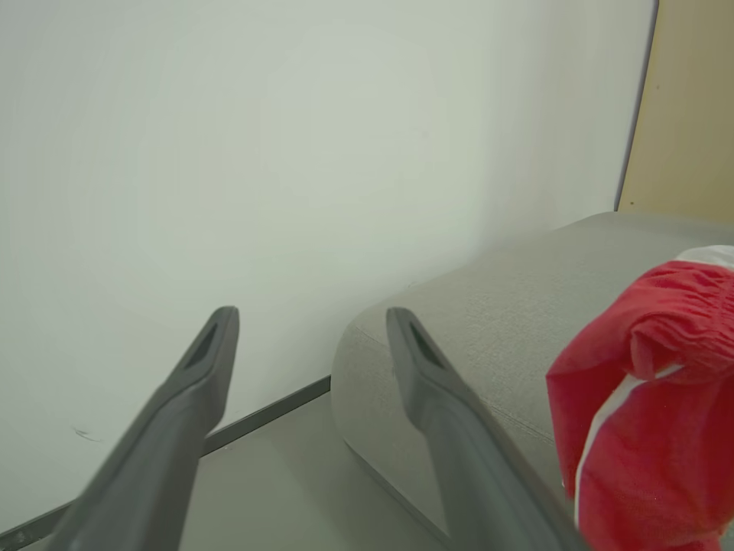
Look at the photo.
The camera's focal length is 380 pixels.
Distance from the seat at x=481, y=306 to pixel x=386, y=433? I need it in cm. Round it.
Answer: That's roughly 24 cm.
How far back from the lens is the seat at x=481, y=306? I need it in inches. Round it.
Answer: 24 in.
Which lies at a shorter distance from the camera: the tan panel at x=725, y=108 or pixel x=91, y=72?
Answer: It's pixel x=91, y=72.
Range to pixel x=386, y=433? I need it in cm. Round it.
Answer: Estimated at 59 cm.
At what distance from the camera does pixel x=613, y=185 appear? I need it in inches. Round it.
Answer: It's roughly 68 in from the lens.
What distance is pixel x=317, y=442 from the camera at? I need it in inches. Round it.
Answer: Around 33 in.
